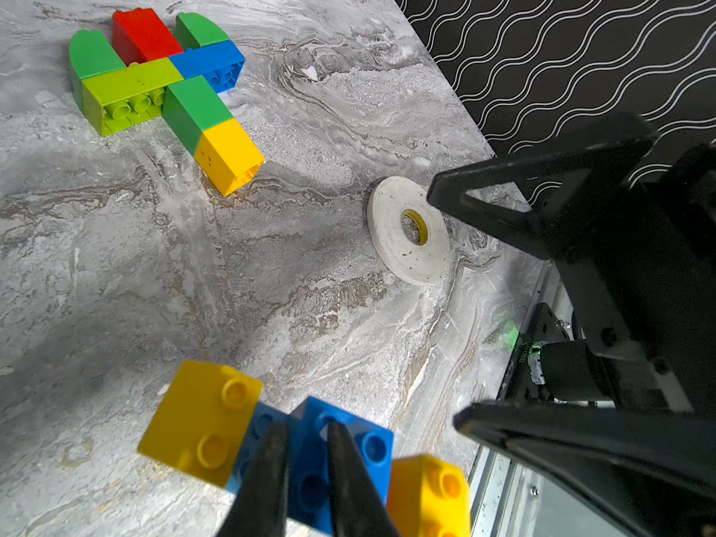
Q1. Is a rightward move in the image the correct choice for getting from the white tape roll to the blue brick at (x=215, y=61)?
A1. no

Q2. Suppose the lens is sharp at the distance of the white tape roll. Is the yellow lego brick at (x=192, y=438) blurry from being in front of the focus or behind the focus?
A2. in front of the focus

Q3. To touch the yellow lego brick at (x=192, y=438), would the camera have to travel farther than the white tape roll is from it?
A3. no

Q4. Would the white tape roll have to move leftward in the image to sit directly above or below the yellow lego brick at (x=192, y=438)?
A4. yes

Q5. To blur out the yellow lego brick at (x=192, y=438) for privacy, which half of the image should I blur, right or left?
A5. left

